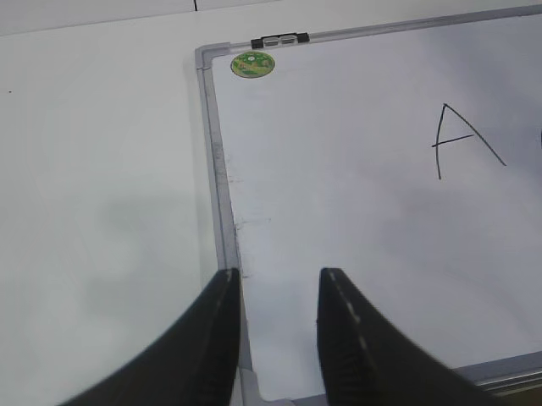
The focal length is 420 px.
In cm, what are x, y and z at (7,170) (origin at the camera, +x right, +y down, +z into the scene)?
(-26.2, -1.9, 41.7)

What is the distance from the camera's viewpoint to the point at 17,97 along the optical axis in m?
0.484

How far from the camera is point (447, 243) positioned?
0.342 meters

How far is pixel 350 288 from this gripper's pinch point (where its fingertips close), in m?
0.026

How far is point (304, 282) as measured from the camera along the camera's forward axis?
326 mm

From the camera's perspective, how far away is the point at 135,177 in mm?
406

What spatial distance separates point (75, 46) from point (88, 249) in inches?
12.40

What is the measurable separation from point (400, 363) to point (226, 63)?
47.8cm

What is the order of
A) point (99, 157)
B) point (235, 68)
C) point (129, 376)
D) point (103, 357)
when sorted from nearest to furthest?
1. point (129, 376)
2. point (103, 357)
3. point (99, 157)
4. point (235, 68)

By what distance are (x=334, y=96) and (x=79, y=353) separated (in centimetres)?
34.2

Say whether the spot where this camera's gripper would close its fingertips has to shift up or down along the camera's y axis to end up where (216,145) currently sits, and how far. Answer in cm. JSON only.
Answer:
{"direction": "up", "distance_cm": 7.7}

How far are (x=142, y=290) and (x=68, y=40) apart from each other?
1.275 feet

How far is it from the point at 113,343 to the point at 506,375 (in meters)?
0.272

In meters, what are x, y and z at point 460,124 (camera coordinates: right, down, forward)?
(0.191, -0.065, 0.424)

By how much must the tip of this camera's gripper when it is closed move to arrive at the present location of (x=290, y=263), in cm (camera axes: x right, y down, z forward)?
(1.4, 2.8, 21.6)

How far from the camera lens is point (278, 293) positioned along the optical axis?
1.054 ft

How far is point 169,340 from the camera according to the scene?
80 mm

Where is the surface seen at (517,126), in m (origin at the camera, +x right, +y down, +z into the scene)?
(0.246, -0.063, 0.420)

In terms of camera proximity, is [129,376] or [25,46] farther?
[25,46]

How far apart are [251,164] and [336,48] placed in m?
0.211

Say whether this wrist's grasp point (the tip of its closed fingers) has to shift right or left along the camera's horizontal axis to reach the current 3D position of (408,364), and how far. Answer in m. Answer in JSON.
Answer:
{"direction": "right", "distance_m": 0.021}

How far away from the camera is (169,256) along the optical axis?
35.1 centimetres

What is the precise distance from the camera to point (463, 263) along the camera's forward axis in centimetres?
33.0

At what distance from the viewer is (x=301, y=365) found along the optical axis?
28.7 cm

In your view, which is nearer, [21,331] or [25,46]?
[21,331]

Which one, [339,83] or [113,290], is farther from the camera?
[339,83]

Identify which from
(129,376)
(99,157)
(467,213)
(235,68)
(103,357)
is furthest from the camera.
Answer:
(235,68)
